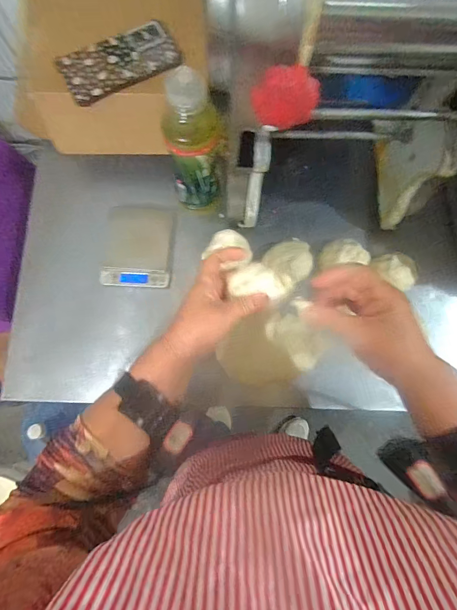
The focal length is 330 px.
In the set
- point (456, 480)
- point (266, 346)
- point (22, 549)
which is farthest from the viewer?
point (266, 346)

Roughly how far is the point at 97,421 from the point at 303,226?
0.435 metres

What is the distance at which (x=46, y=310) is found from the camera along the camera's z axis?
1.719 ft

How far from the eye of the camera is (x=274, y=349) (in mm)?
461

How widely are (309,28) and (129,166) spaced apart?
16.17 inches

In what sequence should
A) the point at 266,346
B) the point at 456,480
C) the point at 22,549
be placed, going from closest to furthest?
the point at 22,549 → the point at 456,480 → the point at 266,346

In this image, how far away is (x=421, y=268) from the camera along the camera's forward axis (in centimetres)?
60.8

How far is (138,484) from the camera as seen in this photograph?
0.324m

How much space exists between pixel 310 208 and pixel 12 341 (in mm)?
520

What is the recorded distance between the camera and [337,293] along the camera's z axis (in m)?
0.320

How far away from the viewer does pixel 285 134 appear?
0.436 m

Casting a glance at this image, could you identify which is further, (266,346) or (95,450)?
(266,346)

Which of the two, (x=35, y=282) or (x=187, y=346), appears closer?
(x=187, y=346)

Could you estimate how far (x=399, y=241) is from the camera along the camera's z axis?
0.625 metres

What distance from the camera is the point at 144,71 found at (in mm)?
484

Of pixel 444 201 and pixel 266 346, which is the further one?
pixel 444 201

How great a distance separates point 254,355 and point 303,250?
17.6 cm

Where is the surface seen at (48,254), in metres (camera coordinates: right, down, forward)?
(-0.290, -0.081, 0.538)

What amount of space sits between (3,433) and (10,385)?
1.075 meters

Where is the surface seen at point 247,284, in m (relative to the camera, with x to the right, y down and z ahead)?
(0.020, -0.022, 0.355)

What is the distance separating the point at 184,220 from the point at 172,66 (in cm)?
22.0

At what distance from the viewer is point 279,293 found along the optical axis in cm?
35.4

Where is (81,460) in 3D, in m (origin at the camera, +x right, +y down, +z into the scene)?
(-0.129, 0.137, 0.295)
